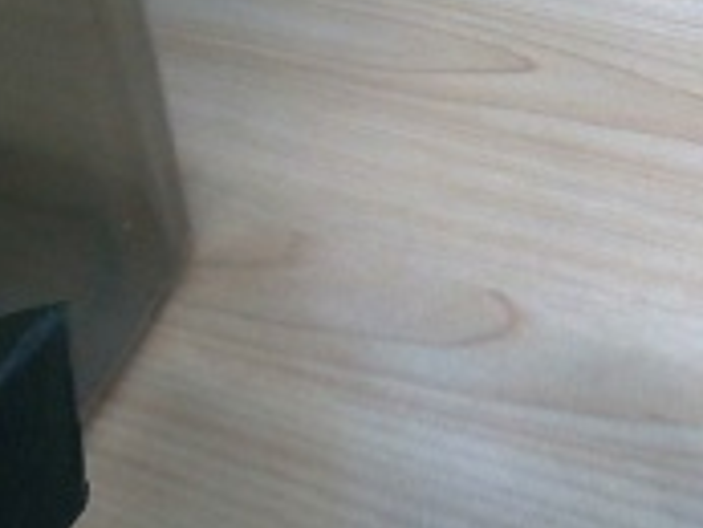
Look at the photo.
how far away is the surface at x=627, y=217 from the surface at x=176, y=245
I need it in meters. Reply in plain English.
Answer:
In the real scene, the surface at x=176, y=245 and the surface at x=627, y=217 are separated by 0.085 meters, point to point.
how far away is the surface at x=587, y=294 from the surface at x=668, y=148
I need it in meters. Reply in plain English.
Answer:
In the real scene, the surface at x=668, y=148 and the surface at x=587, y=294 are separated by 0.040 meters, point to point.
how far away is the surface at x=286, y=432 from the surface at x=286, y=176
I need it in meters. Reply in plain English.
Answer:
In the real scene, the surface at x=286, y=176 and the surface at x=286, y=432 are separated by 0.058 meters, point to point.
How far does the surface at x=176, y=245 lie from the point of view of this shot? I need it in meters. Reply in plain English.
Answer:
The distance from the camera to the surface at x=176, y=245 comes out to 0.170 meters.
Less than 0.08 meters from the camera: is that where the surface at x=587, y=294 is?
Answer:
nope
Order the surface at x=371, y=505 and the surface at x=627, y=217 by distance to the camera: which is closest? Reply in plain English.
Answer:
Of the surface at x=371, y=505 and the surface at x=627, y=217, the one in front from the camera's view is the surface at x=371, y=505.
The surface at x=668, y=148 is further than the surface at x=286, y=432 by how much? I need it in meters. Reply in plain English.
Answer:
The difference in camera distance, the surface at x=668, y=148 minus the surface at x=286, y=432, is 0.030 meters.
